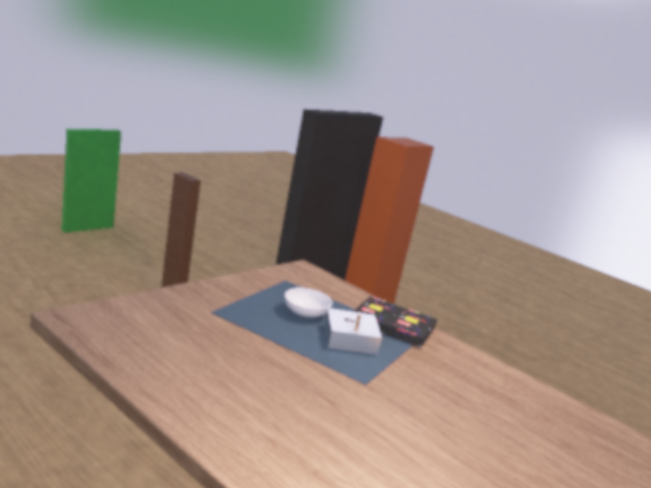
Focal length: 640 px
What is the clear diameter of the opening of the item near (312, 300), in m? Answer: 0.08
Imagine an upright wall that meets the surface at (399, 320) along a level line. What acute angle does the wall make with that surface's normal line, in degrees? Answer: 1
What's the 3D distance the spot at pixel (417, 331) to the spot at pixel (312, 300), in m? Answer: 0.20
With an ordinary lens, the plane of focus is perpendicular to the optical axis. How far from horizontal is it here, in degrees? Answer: 72
